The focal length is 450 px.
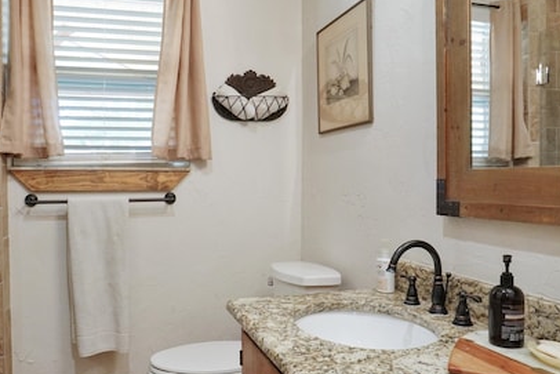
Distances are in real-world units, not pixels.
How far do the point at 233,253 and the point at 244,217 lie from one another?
0.19m

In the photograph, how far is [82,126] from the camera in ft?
6.75

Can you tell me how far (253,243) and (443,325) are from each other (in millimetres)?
1302

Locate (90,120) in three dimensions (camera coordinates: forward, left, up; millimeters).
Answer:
(2070, 896, 312)

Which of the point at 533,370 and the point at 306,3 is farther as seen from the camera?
the point at 306,3

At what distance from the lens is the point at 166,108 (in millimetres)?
2093

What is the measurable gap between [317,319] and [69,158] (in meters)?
1.41

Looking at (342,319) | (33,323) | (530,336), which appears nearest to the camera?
(530,336)

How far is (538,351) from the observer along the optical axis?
2.95 ft

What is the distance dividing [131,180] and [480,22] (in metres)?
1.56

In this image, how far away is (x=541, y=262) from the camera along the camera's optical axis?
3.52 feet

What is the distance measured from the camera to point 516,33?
3.64ft

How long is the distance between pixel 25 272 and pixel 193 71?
121 cm

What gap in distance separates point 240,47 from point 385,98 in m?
0.95

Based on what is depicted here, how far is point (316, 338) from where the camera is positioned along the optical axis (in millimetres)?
1039

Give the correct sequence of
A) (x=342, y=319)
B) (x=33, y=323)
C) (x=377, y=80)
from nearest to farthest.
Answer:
1. (x=342, y=319)
2. (x=377, y=80)
3. (x=33, y=323)

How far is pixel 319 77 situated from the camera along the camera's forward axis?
2148 millimetres

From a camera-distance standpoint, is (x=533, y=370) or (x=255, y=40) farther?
(x=255, y=40)

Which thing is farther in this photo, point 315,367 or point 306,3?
point 306,3

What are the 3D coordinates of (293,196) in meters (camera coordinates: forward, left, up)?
(2.41, -0.06, -0.05)

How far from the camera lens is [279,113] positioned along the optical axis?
234cm

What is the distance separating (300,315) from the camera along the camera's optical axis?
1256mm

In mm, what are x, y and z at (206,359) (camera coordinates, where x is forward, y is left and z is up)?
(1802, 298, -686)
